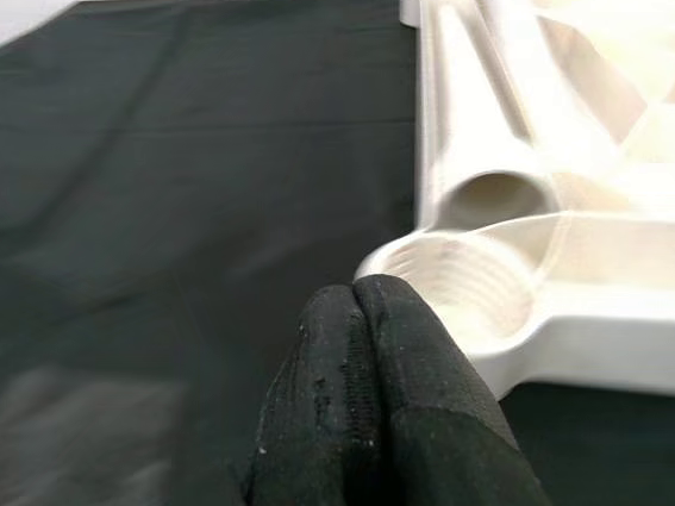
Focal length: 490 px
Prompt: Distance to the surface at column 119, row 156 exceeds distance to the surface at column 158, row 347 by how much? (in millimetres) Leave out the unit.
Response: 142

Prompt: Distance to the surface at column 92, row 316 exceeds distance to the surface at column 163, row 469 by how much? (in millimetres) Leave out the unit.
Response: 55

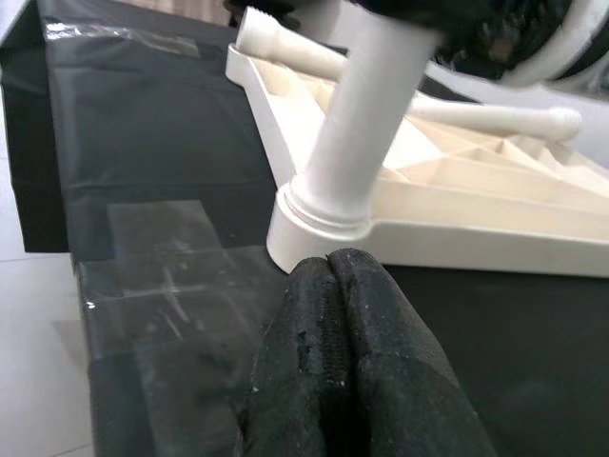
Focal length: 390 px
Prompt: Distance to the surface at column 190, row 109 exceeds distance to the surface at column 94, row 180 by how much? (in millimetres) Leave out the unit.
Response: 120

